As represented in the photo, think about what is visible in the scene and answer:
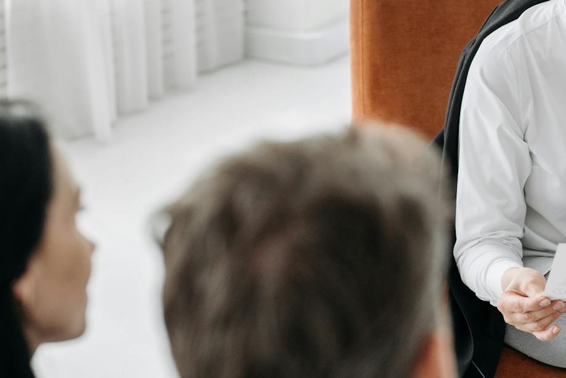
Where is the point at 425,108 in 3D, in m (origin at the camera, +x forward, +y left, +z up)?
(2.29, -0.26, 0.15)

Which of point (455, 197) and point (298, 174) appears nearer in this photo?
point (298, 174)

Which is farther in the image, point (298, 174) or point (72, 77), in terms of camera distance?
point (72, 77)

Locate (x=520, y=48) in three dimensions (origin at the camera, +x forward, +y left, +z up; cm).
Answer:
(197, -38, 22)

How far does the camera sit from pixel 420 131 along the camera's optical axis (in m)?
2.29

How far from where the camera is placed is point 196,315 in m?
0.72

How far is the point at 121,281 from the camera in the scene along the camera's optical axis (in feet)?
10.2

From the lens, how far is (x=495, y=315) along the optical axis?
1950mm

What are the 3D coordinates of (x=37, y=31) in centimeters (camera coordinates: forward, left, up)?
(398, 78, 50)

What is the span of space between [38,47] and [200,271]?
134 inches

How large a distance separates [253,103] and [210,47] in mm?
487

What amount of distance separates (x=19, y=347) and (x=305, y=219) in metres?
0.44

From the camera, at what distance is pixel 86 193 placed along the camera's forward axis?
362 centimetres

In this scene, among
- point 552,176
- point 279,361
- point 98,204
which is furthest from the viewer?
point 98,204

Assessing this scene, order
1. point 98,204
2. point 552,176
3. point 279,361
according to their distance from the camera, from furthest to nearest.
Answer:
point 98,204 > point 552,176 > point 279,361

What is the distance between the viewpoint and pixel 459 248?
6.40 feet

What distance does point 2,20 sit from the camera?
3.93 meters

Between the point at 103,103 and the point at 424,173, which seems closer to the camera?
the point at 424,173

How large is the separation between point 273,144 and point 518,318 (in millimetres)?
1137

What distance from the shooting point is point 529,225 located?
78.7 inches

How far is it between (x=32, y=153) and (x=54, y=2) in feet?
9.87

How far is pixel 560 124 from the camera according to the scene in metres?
1.95

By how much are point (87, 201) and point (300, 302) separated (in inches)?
118
